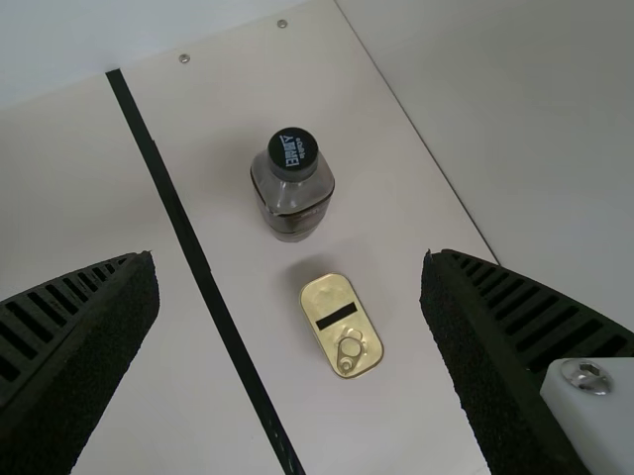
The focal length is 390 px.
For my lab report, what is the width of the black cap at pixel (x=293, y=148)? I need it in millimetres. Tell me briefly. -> The black cap at pixel (x=293, y=148) measures 37 millimetres across.
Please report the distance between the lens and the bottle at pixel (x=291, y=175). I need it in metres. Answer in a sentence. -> Measured from the camera, the bottle at pixel (x=291, y=175) is 0.297 metres away.
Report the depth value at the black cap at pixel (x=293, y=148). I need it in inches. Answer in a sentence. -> Seen from the camera, the black cap at pixel (x=293, y=148) lies at a depth of 11.7 inches.
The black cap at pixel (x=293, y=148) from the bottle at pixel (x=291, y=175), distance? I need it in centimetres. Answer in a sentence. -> Going straight from the black cap at pixel (x=293, y=148) to the bottle at pixel (x=291, y=175) covers 2.0 centimetres.
